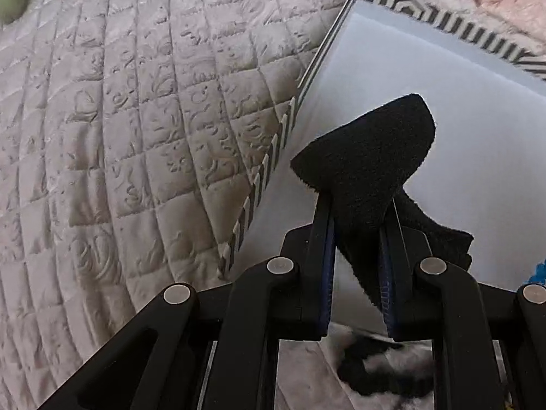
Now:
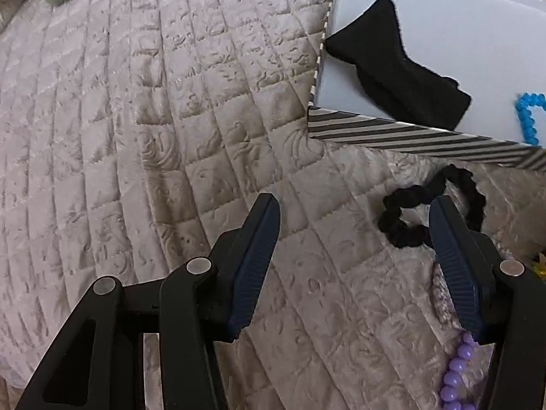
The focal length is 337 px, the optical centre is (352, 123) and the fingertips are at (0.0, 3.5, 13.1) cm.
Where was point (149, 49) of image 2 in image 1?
[85, 113]
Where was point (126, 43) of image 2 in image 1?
[62, 101]
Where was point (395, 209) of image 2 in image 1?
[357, 362]
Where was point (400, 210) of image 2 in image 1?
[364, 359]
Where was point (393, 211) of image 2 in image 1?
[354, 363]
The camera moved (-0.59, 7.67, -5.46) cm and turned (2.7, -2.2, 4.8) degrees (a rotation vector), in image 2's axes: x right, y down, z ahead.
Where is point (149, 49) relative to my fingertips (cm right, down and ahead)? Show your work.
In image 1: (85, 113)
Lens distortion: too large to triangulate
Depth ≈ 24.1 cm
Right of the camera ≈ -17.1 cm
Down from the camera ≈ -6.2 cm
Offset = (right, down, depth) - fingertips = (-17.1, -6.2, 24.1) - (0.0, 3.5, 13.1) = (-17.1, -9.7, 11.0) cm
Between the fingers? no
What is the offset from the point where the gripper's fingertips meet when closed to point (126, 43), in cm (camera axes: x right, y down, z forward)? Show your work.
In image 1: (62, 101)
Lens distortion: too large to triangulate
Depth ≈ 24.2 cm
Right of the camera ≈ -19.9 cm
Down from the camera ≈ -7.0 cm
Offset = (right, down, depth) - fingertips = (-19.9, -7.0, 24.2) - (0.0, 3.5, 13.1) = (-19.9, -10.5, 11.1) cm
Between the fingers? no
